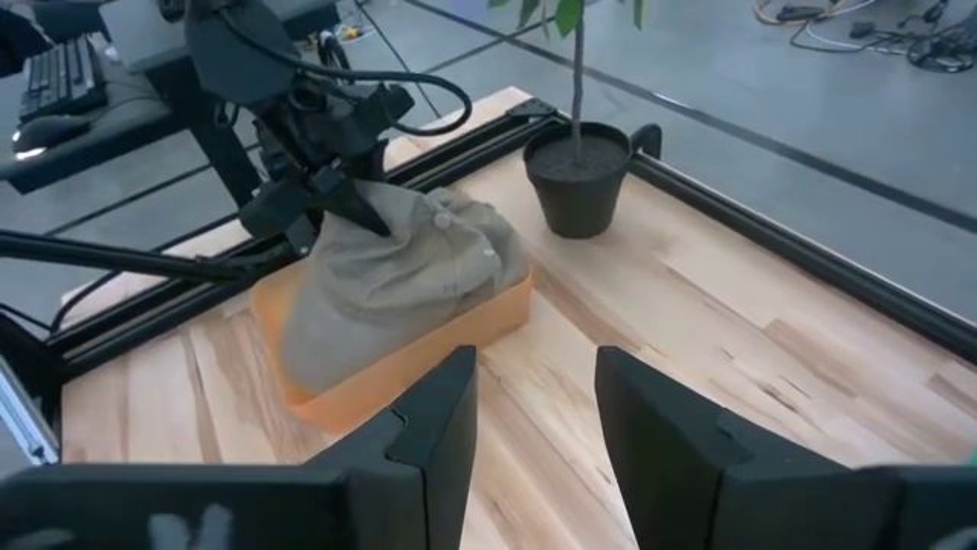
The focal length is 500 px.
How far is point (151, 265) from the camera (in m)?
0.55
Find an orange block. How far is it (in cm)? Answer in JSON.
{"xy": [457, 332], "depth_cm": 46.8}
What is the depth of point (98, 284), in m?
0.66
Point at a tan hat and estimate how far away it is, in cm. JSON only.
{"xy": [400, 274], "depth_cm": 45.4}
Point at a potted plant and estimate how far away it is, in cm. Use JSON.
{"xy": [580, 181], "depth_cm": 51.7}
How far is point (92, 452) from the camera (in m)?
0.49
